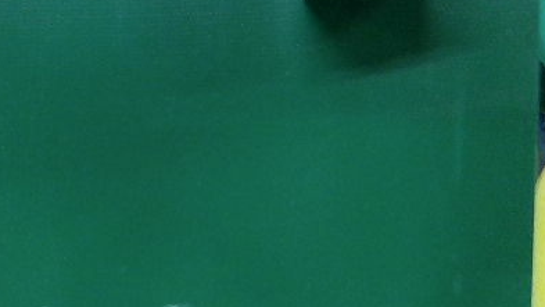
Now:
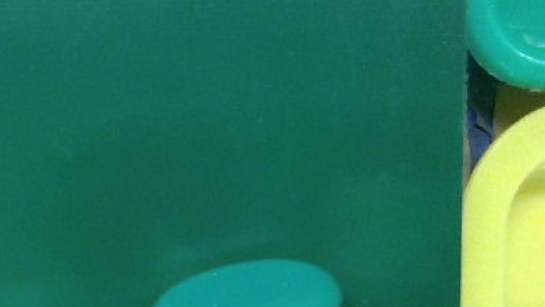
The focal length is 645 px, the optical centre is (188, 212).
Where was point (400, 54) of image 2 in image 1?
[470, 62]
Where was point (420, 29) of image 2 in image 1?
[490, 39]
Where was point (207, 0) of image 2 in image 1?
[288, 14]
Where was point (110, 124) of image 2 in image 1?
[197, 128]
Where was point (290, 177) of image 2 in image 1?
[364, 177]
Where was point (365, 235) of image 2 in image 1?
[435, 232]
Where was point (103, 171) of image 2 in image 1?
[190, 171]
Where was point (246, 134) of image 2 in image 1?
[322, 137]
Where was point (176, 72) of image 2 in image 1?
[258, 81]
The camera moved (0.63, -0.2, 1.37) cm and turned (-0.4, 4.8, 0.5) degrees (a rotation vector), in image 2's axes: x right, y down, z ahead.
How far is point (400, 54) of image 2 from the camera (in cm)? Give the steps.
Match in image 1: (470, 62)
Lens distortion: small
Corrected for the turn = (470, 62) rotated by (0.4, -4.8, -0.5) degrees = (407, 60)
Disparity in x = 407 - 400 = 7 px, too small to triangulate
Depth by eye: about 14.3 cm
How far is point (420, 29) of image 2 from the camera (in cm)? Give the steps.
Match in image 1: (490, 39)
Lens distortion: small
Corrected for the turn = (490, 39) rotated by (0.4, -4.8, -0.5) degrees = (425, 38)
Disparity in y = 38 - 29 = 9 px, too small to triangulate
Depth by eye: about 14.2 cm
